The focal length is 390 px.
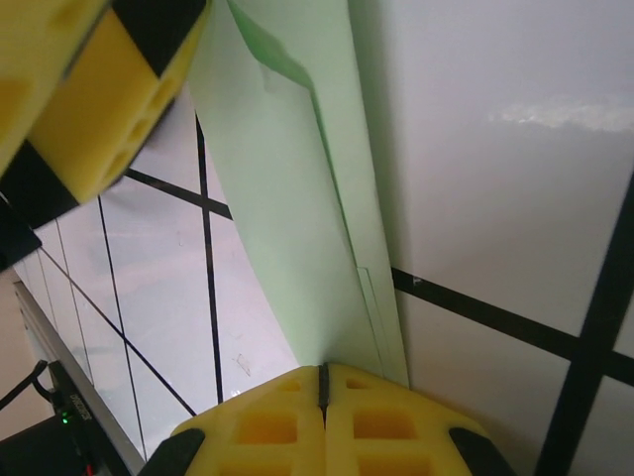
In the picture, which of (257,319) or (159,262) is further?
(159,262)

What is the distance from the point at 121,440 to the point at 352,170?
0.31 metres

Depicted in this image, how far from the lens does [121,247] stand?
183 millimetres

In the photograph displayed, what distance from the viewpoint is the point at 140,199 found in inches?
6.01

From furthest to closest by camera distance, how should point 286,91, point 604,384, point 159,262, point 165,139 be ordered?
point 159,262
point 165,139
point 286,91
point 604,384

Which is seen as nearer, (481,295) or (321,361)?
(481,295)

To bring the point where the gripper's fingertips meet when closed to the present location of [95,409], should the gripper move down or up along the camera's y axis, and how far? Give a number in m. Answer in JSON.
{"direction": "down", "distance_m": 0.107}

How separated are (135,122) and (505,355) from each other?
0.297 ft

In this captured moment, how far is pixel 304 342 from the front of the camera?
0.325 ft

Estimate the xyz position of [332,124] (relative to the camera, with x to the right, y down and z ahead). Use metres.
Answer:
(0.003, -0.022, 0.073)

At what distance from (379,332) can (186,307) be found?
92 millimetres

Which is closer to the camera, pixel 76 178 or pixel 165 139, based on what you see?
pixel 76 178

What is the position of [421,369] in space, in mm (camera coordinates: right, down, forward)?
(20, 25, 76)

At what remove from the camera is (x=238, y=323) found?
12.2cm

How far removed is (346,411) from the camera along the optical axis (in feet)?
0.22

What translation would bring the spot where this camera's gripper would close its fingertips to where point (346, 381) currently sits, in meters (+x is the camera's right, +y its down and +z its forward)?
(0.004, -0.006, -0.012)

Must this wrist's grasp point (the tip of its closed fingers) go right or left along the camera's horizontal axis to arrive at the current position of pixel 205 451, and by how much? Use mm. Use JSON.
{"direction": "left", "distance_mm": 18}

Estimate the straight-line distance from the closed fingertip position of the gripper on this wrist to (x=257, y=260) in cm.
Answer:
3.6

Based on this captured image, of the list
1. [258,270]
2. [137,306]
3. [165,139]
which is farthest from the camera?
[137,306]

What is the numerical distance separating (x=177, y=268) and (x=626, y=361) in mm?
131

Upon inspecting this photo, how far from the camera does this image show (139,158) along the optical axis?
0.474ft

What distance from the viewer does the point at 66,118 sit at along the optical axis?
0.288 ft

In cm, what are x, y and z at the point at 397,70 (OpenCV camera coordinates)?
(1.3, -2.8, 6.4)

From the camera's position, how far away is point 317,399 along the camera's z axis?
2.85 inches

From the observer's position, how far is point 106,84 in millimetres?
84

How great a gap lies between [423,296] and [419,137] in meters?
0.03
